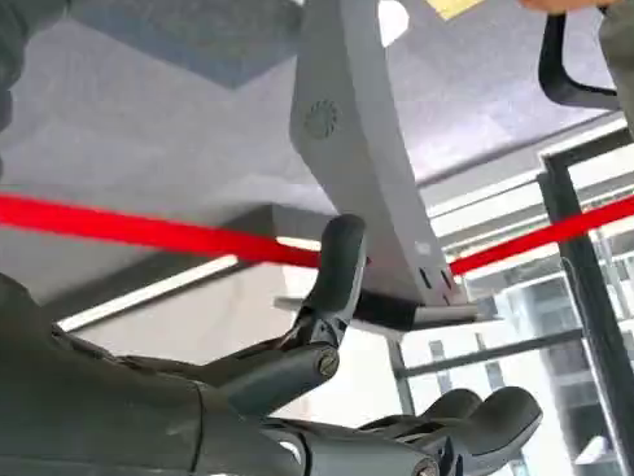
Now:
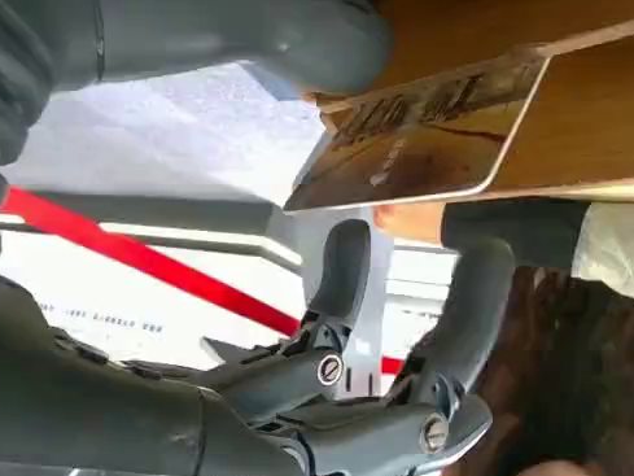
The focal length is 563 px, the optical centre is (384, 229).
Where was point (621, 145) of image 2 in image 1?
out of view
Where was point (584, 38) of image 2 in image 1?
out of view
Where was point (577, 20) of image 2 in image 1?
out of view
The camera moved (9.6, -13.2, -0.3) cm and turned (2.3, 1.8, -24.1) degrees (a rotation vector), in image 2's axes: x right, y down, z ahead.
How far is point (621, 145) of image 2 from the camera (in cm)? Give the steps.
Match in image 1: out of view, so can't triangulate
Estimated depth ≈ 12.1 cm
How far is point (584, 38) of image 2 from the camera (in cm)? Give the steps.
Match in image 1: out of view, so can't triangulate
Estimated depth ≈ 10.6 cm
